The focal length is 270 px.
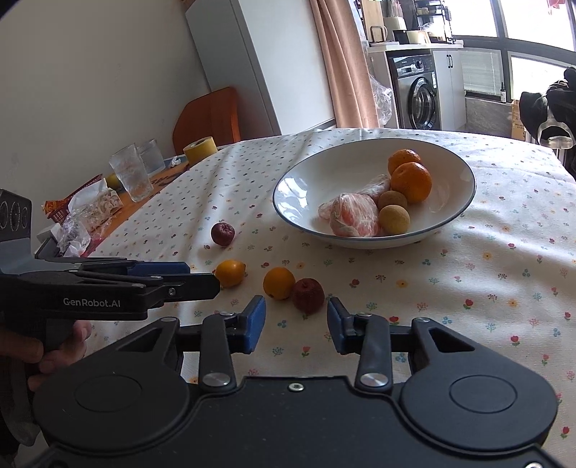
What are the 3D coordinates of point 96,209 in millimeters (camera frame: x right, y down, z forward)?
(-468, -66, 501)

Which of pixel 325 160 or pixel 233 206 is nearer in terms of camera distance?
pixel 325 160

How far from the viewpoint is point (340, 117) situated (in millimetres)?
1202

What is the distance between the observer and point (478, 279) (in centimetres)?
17.0

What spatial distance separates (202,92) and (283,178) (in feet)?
4.381

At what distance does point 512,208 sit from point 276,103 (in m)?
1.002

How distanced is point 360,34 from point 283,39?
430mm

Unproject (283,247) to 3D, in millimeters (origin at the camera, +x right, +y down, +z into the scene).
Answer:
(-12, 10, 266)

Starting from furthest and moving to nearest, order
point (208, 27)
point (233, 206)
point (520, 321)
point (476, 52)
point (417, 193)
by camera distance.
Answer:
point (476, 52) > point (208, 27) > point (233, 206) > point (417, 193) > point (520, 321)

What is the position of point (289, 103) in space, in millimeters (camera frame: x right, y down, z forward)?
(-27, -569, 1044)

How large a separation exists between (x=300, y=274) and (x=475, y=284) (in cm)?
14.5

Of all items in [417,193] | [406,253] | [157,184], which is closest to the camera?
[406,253]

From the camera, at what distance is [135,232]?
0.398 meters

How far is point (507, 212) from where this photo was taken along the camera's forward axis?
0.209 meters

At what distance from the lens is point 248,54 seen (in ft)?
2.942

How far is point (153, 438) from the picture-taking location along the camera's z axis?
3.4 cm

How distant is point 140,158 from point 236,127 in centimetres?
65.1

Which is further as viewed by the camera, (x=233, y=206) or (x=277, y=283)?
(x=233, y=206)

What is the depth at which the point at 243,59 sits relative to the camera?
0.934 m

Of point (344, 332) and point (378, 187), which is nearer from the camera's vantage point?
point (344, 332)

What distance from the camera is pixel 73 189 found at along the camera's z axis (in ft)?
3.266

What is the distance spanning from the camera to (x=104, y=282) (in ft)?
0.391

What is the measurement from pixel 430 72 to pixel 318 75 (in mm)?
1106
